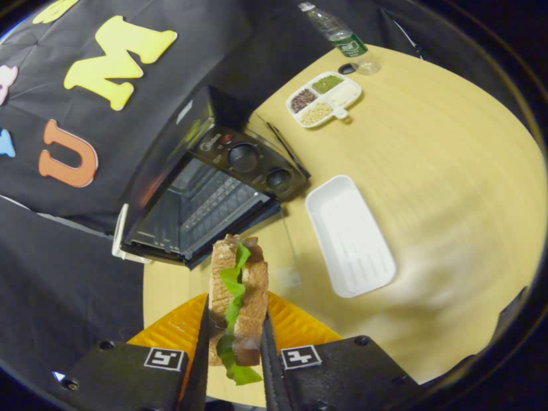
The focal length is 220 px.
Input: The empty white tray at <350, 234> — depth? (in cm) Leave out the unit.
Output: 26.6
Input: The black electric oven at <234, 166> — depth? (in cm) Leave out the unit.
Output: 25.5
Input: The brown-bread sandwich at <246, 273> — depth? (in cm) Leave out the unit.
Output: 11.4
